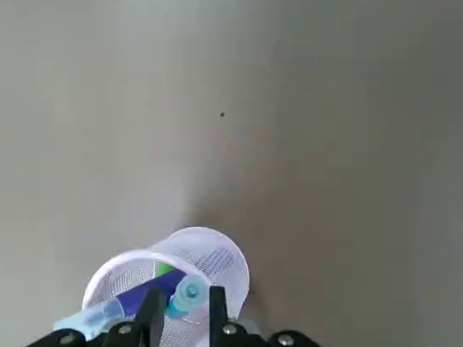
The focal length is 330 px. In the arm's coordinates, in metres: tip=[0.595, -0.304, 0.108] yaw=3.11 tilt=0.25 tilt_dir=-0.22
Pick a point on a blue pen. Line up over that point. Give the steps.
Blue pen: at (183, 293)
Where the gripper would land: (196, 291)
Offset right in the picture ≈ -0.007 m
Offset up in the picture ≈ -0.002 m
Picture right, in the arm's axes = (cos(yaw), sin(yaw)) = (cos(3.11), sin(3.11)) = (-1.000, 0.032)
Picture up, in the arm's axes = (-sin(yaw), cos(yaw)) = (-0.032, -1.000)
Move = offset right × picture right + offset up × picture up = -0.007 × (-1.000, 0.032) + (-0.002) × (-0.032, -1.000) = (0.007, 0.002) m
New position = tip + move = (0.595, -0.304) + (0.007, 0.002) = (0.602, -0.302) m
Distance to move = √(0.007² + 0.002²) = 0.007 m
Lined up already (within 0.02 m)? 0.007 < 0.02, so yes
